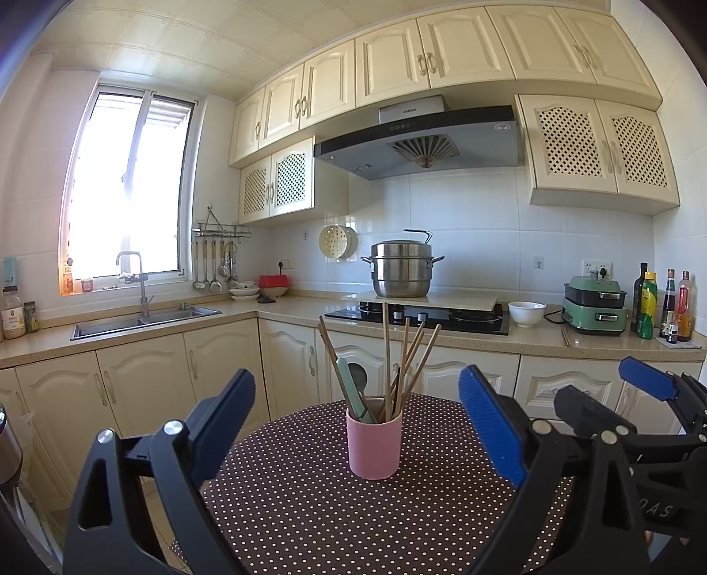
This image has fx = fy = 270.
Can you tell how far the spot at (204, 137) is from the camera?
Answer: 1454 mm
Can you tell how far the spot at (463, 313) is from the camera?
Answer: 1069 mm
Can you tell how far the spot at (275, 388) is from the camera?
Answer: 1361 mm
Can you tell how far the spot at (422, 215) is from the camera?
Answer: 1396 mm
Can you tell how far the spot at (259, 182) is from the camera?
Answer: 1650 mm
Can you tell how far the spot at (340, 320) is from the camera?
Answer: 1115 mm
